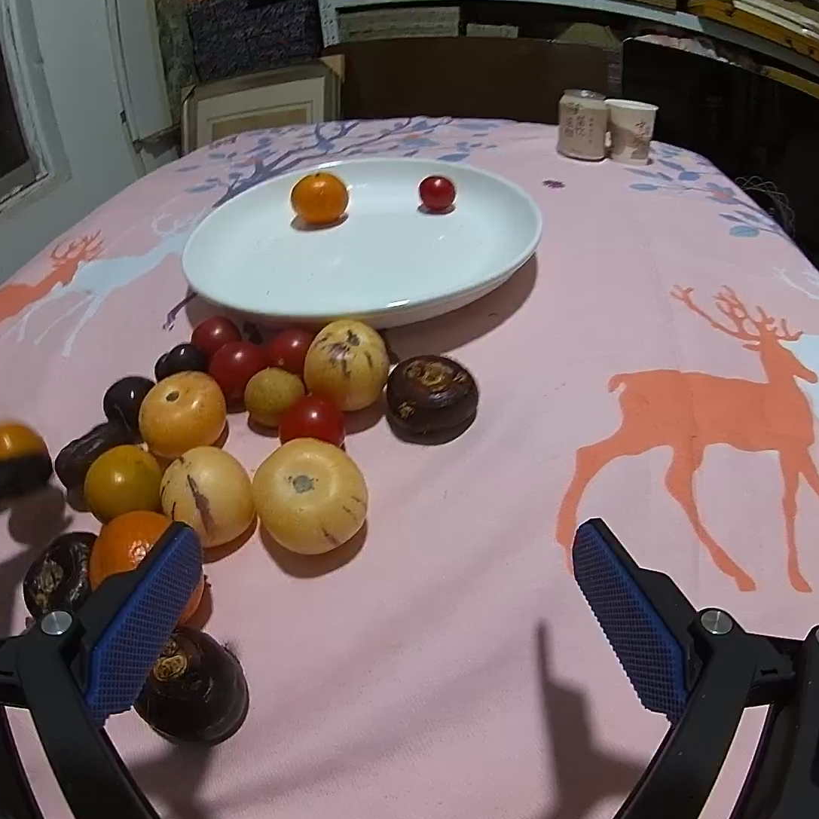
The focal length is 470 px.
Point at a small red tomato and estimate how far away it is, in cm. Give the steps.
Position in the image: (316, 416)
Endpoints: (281, 418), (344, 421)
Apparent span = sqrt((344 - 281)**2 + (421 - 418)**2) = 63 px
True span ~ 2.7 cm
Depth = focal length * true span / apparent span = 470 * 2.7 / 63 = 20.1 cm
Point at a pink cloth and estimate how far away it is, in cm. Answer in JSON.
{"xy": [442, 698], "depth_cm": 12.4}
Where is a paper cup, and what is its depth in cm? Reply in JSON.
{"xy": [631, 120], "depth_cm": 45.4}
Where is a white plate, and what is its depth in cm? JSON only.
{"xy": [392, 263], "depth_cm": 31.1}
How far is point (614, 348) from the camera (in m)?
0.24
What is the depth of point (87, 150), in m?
1.14
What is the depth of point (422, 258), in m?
0.31
